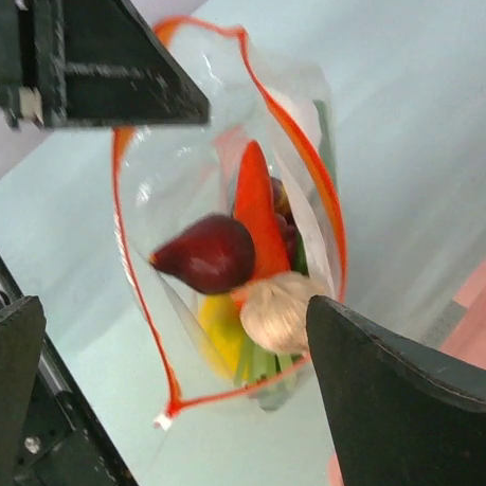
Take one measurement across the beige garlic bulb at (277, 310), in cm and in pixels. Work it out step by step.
Real span ~ 4.4 cm
Edge pixels: (265, 349), (290, 272)
Span in pixels = sqrt((290 - 265)**2 + (349 - 272)**2) = 81 px
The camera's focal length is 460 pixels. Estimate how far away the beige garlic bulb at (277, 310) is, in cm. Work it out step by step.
Distance = focal length * real span / span in pixels = 460 * 4.4 / 81 = 25.0 cm
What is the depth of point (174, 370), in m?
0.423
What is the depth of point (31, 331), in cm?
13.4
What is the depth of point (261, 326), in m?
0.246
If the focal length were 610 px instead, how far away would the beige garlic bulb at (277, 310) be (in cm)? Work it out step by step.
Distance = focal length * real span / span in pixels = 610 * 4.4 / 81 = 33.1 cm
